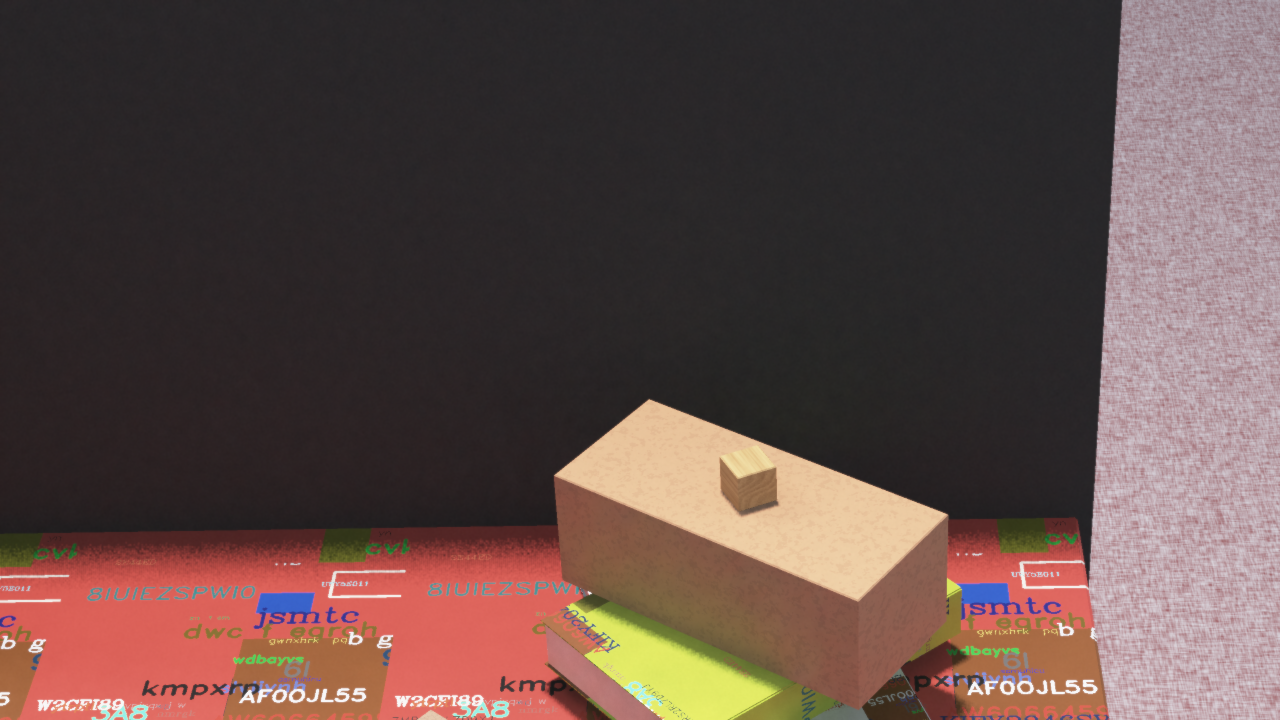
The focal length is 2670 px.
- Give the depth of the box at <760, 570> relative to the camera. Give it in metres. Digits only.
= 1.56
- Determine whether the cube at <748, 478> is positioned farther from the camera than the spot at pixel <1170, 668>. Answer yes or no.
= No.
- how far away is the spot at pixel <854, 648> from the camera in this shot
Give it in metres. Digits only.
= 1.54
